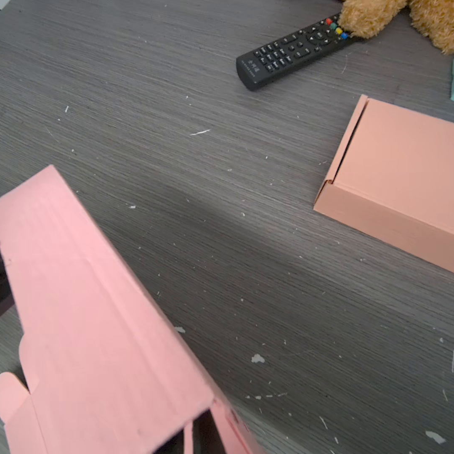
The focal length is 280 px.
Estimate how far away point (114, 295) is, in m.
0.104
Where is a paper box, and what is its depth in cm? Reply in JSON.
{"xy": [124, 427], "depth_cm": 7.8}
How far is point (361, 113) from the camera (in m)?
0.269
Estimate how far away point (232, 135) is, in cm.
32.8
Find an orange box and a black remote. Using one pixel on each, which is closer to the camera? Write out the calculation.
Orange box: pixel (438, 187), depth: about 23.2 cm
Black remote: pixel (261, 66), depth: about 32.8 cm
Depths: 23.2 < 32.8
Answer: orange box
